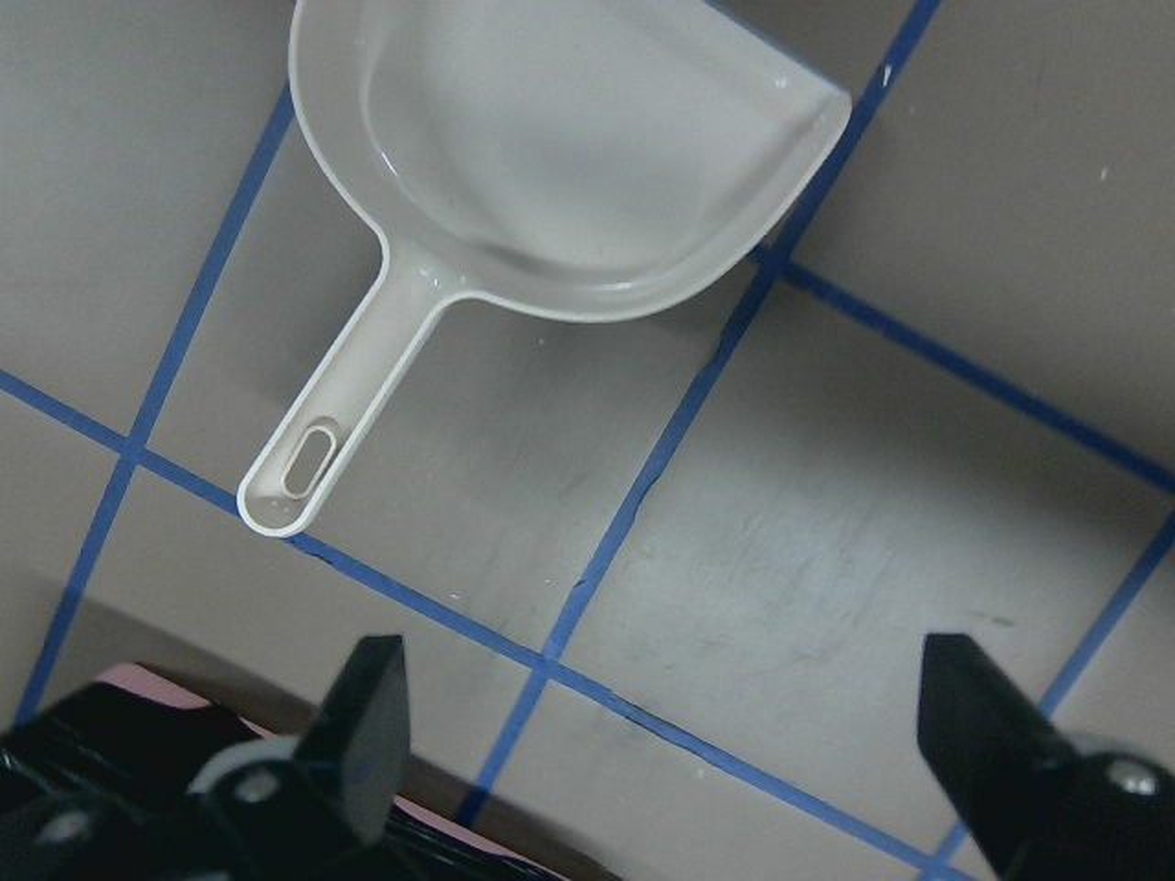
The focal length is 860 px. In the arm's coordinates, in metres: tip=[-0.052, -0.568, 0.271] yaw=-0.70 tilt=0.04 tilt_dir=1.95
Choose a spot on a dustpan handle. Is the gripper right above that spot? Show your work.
Dustpan handle: pixel (290, 478)
Spot straight below the gripper: (660, 416)
Error right in the picture ≈ -0.150 m
Error up in the picture ≈ -0.010 m
Picture right, in the arm's axes = (cos(yaw), sin(yaw)) = (cos(-0.70), sin(-0.70)) = (0.765, -0.644)
Picture up, in the arm's axes = (-sin(yaw), cos(yaw)) = (0.644, 0.765)
Move = error right · picture right + error up · picture up = -0.150 · (0.765, -0.644) + (-0.010) · (0.644, 0.765) = (-0.121, 0.089) m
Target = tip + move = (-0.052, -0.568) + (-0.121, 0.089) = (-0.173, -0.479) m
Length of the move = √((-0.121)² + 0.089²) = 0.150 m
Lined up (within 0.02 m)? 0.150 ≥ 0.02, so no
